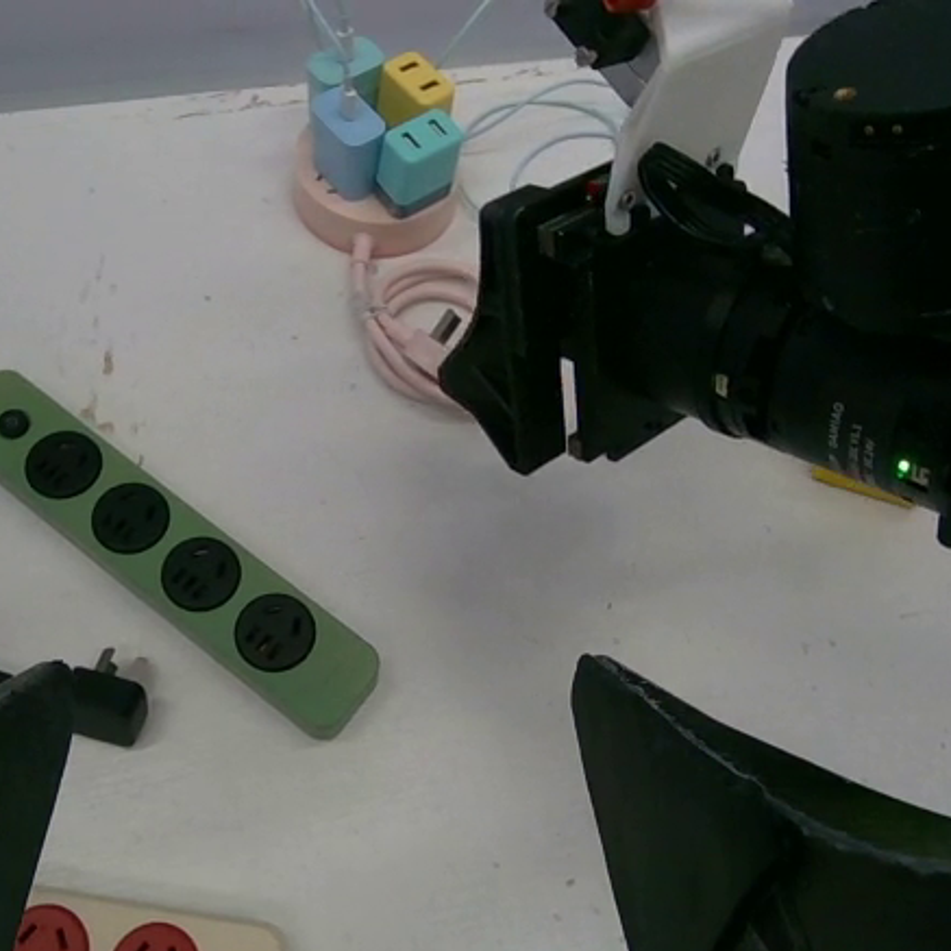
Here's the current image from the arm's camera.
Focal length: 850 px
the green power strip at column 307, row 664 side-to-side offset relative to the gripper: Left by 20 millimetres.
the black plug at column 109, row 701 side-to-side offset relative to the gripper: Left by 104 millimetres.
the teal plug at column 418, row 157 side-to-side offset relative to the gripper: Right by 35 millimetres.
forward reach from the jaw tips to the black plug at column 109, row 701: 107 millimetres.
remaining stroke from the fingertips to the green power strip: 128 millimetres.
